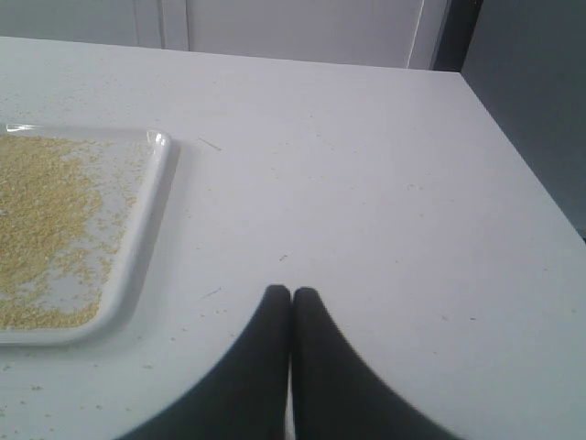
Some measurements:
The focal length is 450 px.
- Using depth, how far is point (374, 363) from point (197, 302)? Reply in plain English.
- 0.120 metres or so.
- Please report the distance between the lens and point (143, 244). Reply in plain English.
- I'd say 0.340 metres.
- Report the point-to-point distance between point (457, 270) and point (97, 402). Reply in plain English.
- Estimated: 0.254 metres.
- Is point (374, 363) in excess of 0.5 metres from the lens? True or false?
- False.
